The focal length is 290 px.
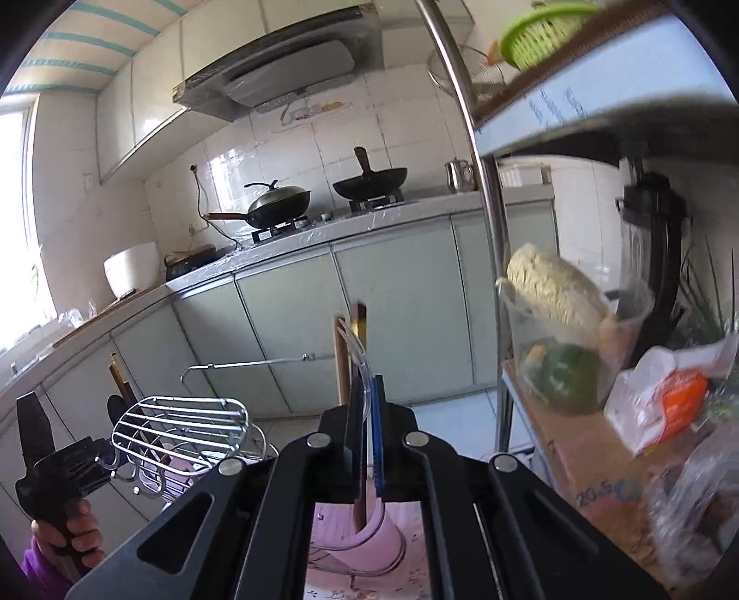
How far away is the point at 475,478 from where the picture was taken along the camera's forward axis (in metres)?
0.066

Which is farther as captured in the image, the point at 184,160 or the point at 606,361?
the point at 184,160

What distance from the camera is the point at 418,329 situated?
0.976 meters

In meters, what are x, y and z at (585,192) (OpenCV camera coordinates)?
(0.595, -0.334, 0.557)

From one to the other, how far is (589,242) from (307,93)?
1.404 meters

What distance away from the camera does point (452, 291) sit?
91.0 cm

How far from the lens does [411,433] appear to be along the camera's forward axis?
0.082 m

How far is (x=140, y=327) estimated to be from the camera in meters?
0.827

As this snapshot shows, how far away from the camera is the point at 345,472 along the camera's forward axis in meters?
0.071

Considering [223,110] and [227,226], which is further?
[227,226]

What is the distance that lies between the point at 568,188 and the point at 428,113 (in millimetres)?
841

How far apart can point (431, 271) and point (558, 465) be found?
72.0 centimetres

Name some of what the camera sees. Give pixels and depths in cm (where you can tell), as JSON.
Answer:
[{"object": "wire rack", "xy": [185, 425]}, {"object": "cardboard box", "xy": [596, 462]}, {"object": "metal shelf post", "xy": [485, 194], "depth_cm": 38.0}, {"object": "pink cup", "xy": [350, 539], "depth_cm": 13.2}, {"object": "clear plastic utensil", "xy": [365, 376]}]

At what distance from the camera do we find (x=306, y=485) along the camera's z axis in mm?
64

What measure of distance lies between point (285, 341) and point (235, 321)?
21.7 cm

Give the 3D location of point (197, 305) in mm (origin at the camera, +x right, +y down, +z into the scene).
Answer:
(-700, -34, 1020)

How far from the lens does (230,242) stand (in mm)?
1467

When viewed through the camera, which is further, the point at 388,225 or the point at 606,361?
the point at 388,225
